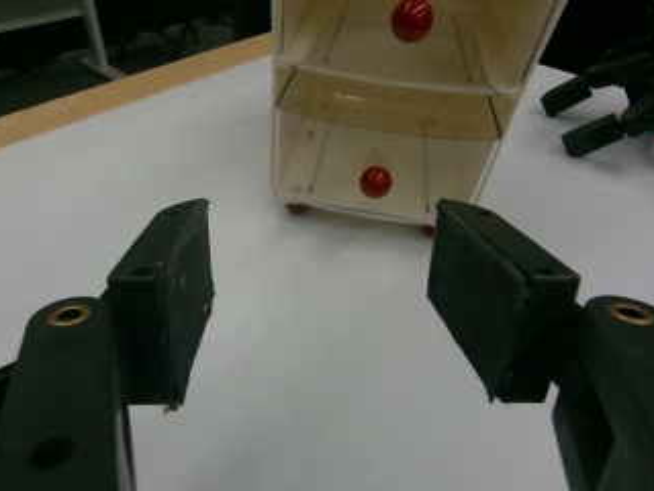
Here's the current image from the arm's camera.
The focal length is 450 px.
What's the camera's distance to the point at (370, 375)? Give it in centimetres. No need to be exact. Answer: approximately 22 cm
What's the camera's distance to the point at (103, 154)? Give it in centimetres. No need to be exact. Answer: approximately 33 cm
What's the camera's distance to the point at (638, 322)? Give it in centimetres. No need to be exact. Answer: approximately 7 cm
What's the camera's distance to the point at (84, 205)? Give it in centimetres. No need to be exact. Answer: approximately 29 cm
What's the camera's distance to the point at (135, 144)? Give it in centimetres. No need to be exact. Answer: approximately 35 cm
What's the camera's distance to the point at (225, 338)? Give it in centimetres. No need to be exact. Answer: approximately 23 cm
